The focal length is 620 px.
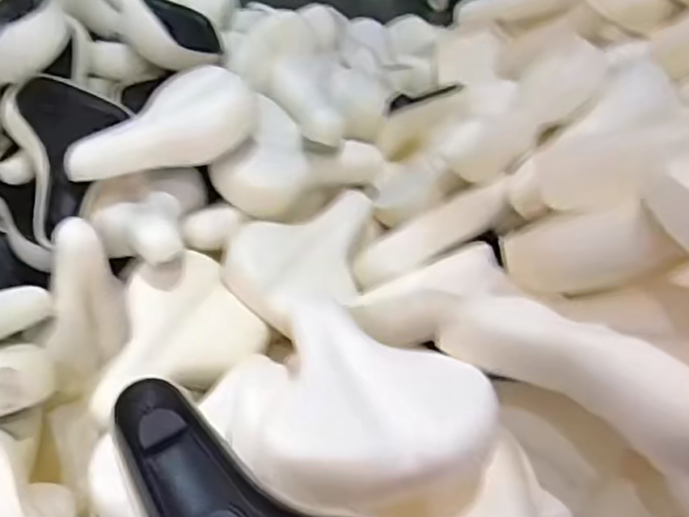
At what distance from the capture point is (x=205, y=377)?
0.723 metres

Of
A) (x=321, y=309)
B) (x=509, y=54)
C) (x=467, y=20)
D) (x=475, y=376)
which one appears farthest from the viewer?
(x=467, y=20)

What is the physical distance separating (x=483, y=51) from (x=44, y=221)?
0.961 meters

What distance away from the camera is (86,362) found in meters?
0.798

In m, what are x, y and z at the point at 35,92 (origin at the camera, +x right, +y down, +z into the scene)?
(-0.409, -0.222, 0.781)

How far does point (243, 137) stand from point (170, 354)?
0.304m

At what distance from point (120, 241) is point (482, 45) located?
0.903 m

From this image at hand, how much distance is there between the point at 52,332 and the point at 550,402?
58.5 cm

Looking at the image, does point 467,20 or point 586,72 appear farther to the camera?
point 467,20

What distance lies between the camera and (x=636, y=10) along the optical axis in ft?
3.526

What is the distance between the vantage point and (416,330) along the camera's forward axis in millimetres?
642

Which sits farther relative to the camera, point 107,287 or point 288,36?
point 288,36

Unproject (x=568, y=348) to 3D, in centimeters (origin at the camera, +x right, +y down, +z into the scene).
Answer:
(16.4, 6.9, 50.3)

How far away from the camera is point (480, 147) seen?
849mm

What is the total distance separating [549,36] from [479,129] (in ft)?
1.484

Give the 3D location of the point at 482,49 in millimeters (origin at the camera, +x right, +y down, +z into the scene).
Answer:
(265, -418, 1357)

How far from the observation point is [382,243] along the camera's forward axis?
2.647 feet

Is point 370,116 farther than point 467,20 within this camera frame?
No

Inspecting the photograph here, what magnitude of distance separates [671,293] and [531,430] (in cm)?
16.6

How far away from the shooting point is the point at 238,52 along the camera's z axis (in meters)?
1.034

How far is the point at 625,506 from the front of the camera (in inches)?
22.16

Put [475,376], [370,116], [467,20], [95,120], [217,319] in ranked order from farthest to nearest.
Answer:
[467,20]
[370,116]
[95,120]
[217,319]
[475,376]

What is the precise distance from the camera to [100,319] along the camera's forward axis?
0.799 metres
